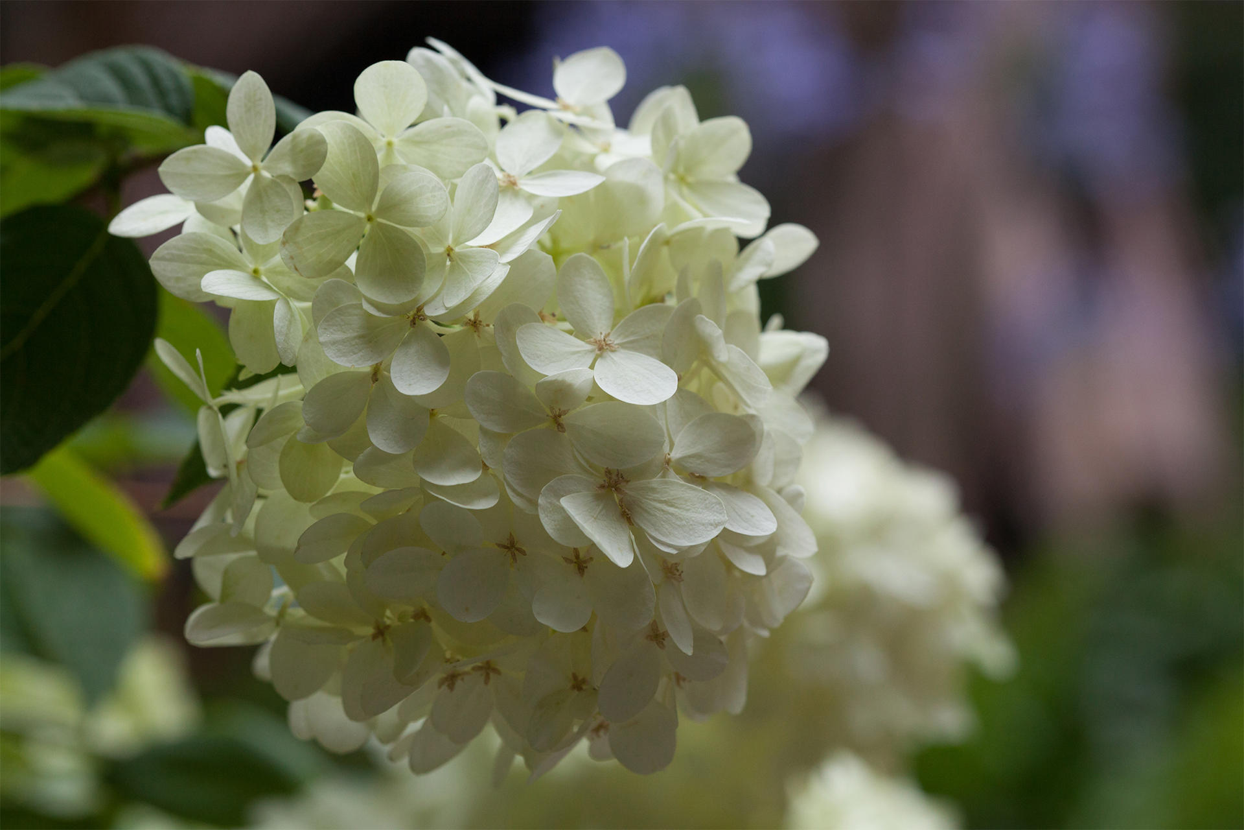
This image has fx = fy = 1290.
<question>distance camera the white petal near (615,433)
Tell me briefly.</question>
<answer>It's roughly 0.269 metres from the lens.</answer>
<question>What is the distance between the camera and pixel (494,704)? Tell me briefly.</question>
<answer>Depth: 0.300 metres.</answer>
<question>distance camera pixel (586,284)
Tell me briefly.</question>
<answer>Looks like 0.280 metres.</answer>
